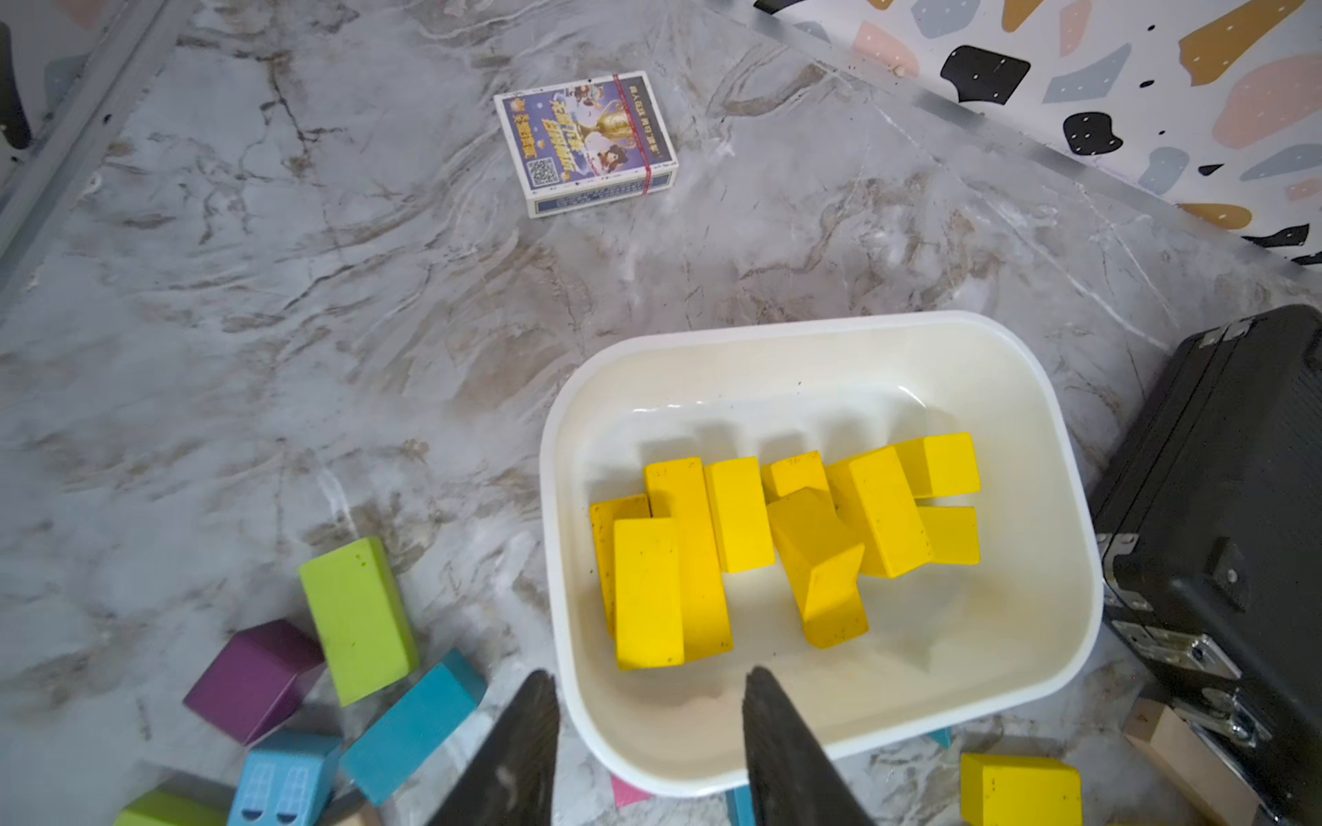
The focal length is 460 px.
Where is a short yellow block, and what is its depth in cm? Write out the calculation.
Pixel: (1012, 789)
Endpoints: (961, 789), (1080, 789)
Span in pixels = 1080 − 961 = 119 px
True span ≈ 6.4 cm
Distance from the camera = focal length × true span ÷ span in pixels = 460 × 6.4 ÷ 119 = 24.7 cm
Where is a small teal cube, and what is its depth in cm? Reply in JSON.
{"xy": [282, 796], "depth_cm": 18.1}
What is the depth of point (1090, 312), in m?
0.315
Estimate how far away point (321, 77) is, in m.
0.246
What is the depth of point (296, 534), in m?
0.212
